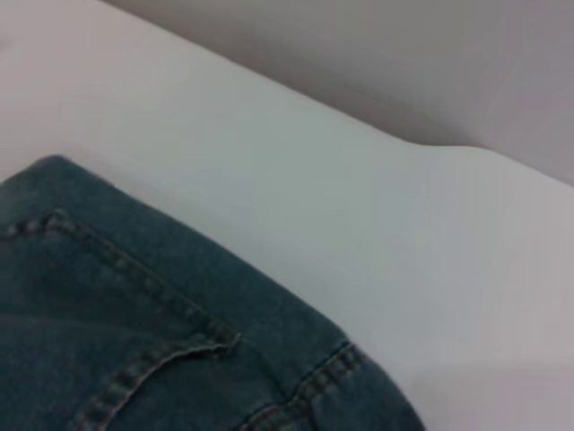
Query: What's the distance to point <392, 36> from the camera position? Roughly is fine.
Result: about 33 centimetres
Query: Please report the distance between the lens and point <489, 220>. Roughly is fine.
Result: about 33 centimetres
Query: How far off is point <159, 35> from whoever took this picture? Roughly is fine.
Result: about 38 centimetres
Query: distance point <392, 36> and point <377, 214>
Roughly is fine.
Result: about 11 centimetres
Query: camera to point <276, 57> distance pls
Roughly is fine.
Result: about 39 centimetres
